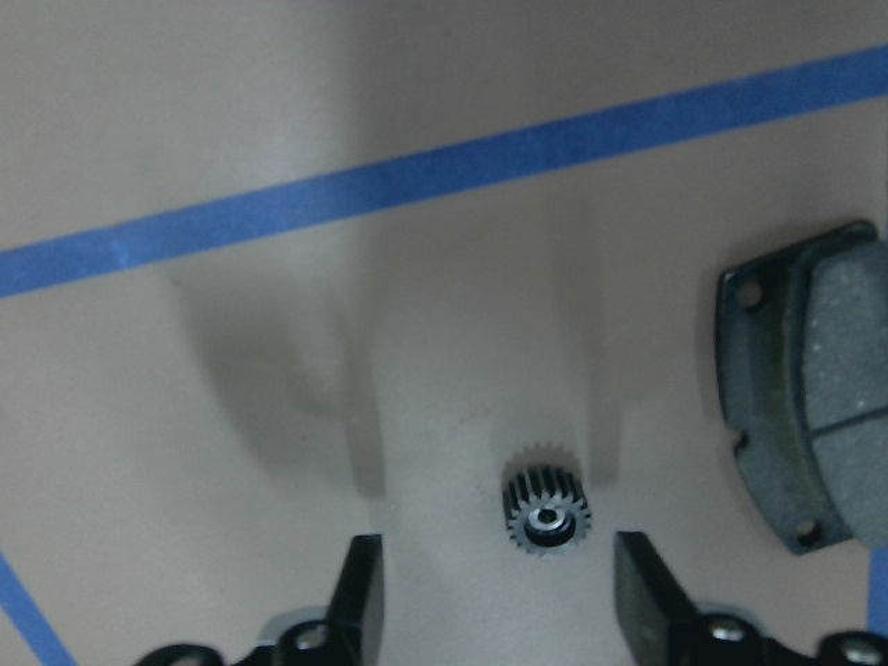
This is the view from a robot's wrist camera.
1. What is the distance that the fingertips are from the small dark bearing gear located at (544, 500), in meters? Round it.
Approx. 0.02m.
